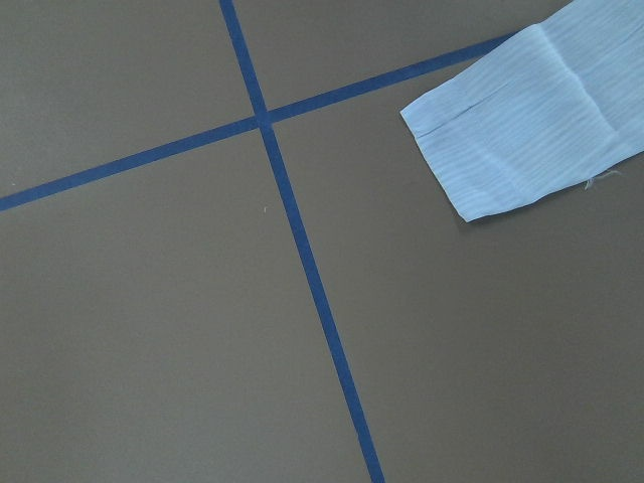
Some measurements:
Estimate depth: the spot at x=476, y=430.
~0.360 metres.
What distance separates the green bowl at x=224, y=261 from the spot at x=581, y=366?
Green bowl not visible.
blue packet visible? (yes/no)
No.
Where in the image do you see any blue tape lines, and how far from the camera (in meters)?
x=312, y=272, 0.364 metres
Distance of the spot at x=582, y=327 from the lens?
~0.360 metres.
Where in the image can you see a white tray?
White tray not found.
